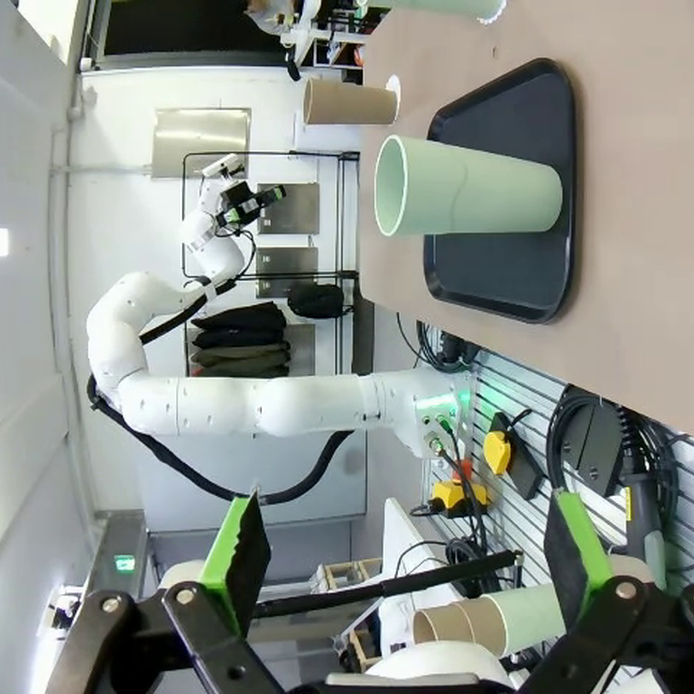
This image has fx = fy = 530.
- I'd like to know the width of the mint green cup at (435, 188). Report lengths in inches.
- 2.9 in
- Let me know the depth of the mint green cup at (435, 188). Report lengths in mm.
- 405 mm
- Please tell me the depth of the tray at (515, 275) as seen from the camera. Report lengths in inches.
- 21.5 in
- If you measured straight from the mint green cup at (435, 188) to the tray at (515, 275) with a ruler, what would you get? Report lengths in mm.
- 176 mm
